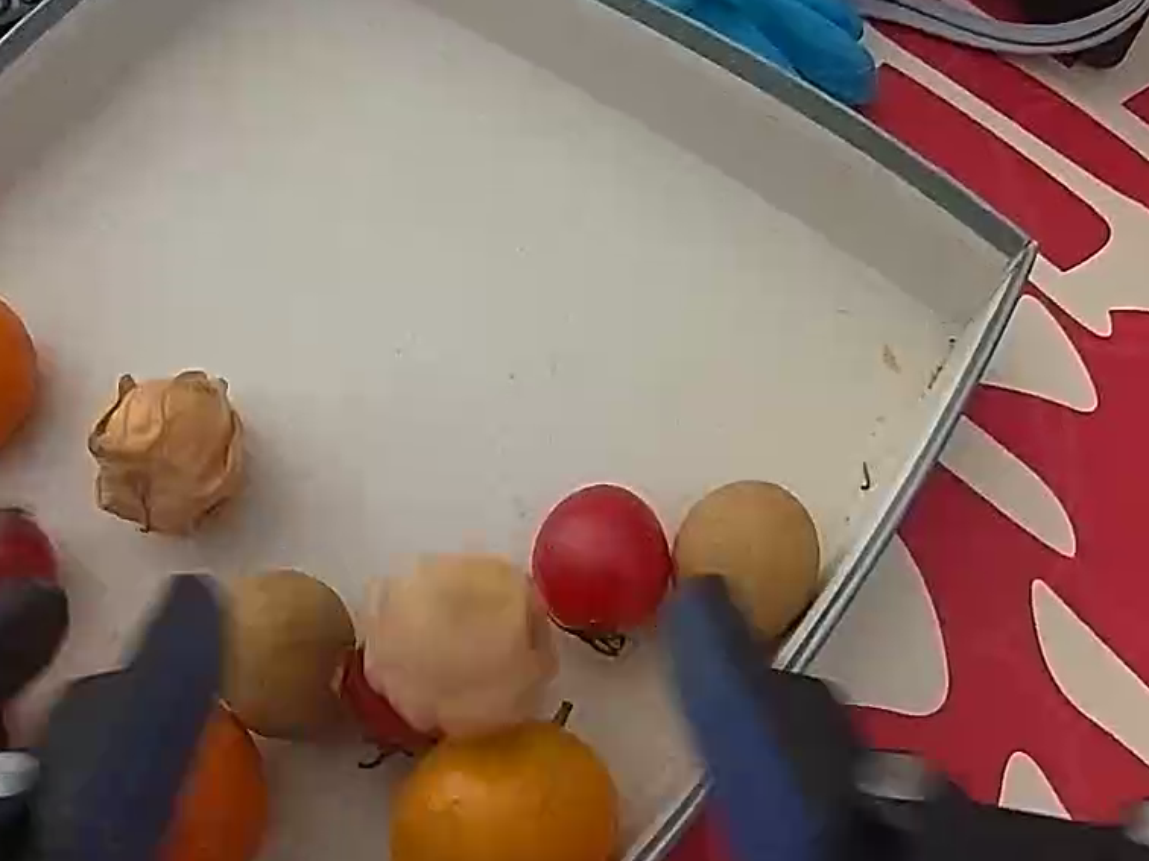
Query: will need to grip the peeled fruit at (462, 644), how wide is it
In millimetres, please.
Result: 28
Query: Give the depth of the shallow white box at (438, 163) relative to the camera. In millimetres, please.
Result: 204
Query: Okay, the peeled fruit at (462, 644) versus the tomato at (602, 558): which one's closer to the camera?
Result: peeled fruit
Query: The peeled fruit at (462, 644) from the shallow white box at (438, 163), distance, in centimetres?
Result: 11.5
